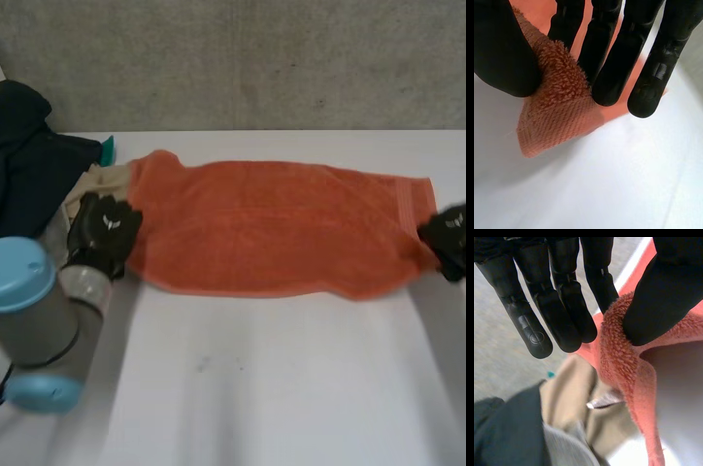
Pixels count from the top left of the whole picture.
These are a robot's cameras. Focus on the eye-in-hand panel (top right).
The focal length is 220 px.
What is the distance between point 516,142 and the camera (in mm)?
177

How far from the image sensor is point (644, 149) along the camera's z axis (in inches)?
11.91

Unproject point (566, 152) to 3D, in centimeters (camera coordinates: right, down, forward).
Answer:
(-2.1, 3.5, 20.7)

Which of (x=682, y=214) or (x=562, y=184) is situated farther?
(x=682, y=214)

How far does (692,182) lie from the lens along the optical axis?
0.36 meters

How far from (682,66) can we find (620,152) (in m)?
0.43

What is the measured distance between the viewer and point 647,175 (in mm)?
281

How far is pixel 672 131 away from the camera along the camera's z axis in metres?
0.39

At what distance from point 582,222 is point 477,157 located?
0.331ft

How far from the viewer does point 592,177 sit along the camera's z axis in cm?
21.7

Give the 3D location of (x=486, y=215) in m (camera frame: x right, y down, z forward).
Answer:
(-0.066, 0.065, 0.140)

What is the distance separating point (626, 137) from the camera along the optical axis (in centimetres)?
28.4

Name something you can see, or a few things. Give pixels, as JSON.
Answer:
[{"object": "towel", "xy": [558, 113]}]

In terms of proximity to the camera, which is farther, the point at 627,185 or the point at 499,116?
the point at 627,185

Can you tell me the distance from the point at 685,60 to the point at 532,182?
550 millimetres

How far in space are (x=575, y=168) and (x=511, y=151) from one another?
0.210ft

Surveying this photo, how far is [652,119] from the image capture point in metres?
0.36
